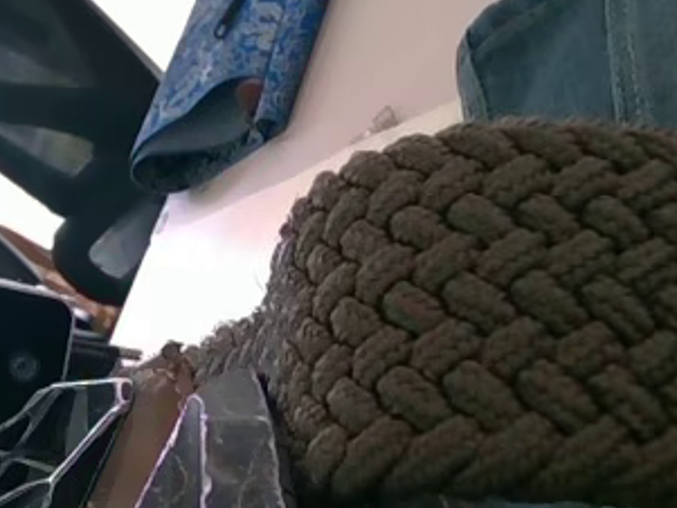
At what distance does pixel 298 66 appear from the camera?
563 millimetres

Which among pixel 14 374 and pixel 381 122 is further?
pixel 381 122

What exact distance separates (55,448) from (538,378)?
0.358 feet

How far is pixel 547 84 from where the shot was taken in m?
0.33

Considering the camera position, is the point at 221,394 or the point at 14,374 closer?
the point at 221,394

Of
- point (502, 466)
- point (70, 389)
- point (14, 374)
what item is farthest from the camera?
point (14, 374)

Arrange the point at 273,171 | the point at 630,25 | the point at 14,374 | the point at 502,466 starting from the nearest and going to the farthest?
the point at 502,466
the point at 14,374
the point at 630,25
the point at 273,171

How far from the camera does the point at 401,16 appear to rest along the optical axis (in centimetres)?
47.8

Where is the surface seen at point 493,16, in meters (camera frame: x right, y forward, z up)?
(0.060, 0.364, 0.093)

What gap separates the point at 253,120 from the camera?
1.957 feet

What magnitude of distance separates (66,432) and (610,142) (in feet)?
0.36

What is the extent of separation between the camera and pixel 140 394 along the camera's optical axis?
13.1 centimetres

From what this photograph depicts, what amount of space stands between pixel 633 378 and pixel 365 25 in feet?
1.54

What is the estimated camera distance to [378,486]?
2.76 inches

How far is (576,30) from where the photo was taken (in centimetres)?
33.1

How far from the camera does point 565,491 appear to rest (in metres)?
0.07

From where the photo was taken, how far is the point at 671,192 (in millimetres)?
79

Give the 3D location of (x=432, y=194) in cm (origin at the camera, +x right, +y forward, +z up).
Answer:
(0.8, 8.1, 0.5)

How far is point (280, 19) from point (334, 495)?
0.57m

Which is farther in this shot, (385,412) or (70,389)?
(70,389)

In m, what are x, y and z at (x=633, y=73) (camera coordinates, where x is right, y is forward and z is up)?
(0.092, 0.297, 0.057)

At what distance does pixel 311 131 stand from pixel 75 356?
30.5 cm
